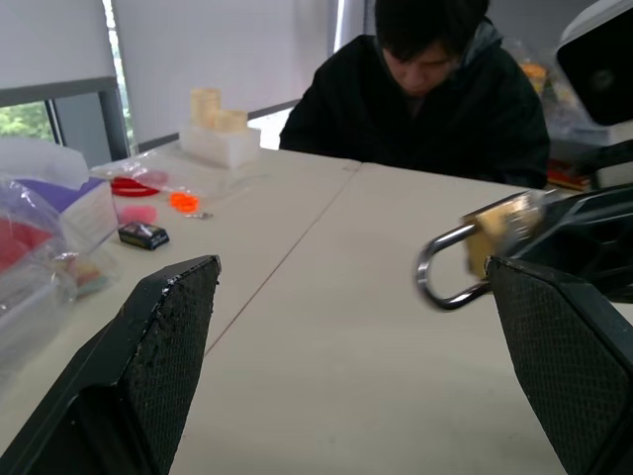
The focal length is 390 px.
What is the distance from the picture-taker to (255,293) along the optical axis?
1.163 ft

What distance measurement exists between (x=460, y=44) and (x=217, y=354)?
67.5 centimetres

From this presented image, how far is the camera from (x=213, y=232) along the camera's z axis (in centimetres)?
44.7

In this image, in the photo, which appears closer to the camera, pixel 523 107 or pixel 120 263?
pixel 120 263

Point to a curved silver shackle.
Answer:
(442, 283)

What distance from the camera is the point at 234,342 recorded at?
0.976ft

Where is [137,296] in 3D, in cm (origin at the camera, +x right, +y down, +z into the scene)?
(-3.3, 1.0, 7.2)

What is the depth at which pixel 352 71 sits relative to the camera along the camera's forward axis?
33.24 inches

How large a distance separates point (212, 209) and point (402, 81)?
0.47 meters

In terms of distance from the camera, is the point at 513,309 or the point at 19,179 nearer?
the point at 513,309

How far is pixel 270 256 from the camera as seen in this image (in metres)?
0.41

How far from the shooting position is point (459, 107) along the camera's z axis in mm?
794

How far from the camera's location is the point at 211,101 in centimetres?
64.4

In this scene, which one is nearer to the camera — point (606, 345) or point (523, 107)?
point (606, 345)

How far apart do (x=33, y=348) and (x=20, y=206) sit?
12.1 centimetres

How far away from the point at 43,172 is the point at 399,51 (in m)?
0.60

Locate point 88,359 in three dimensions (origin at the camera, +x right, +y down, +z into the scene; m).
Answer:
(-0.035, 0.018, 0.060)

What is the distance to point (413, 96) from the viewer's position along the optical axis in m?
0.80
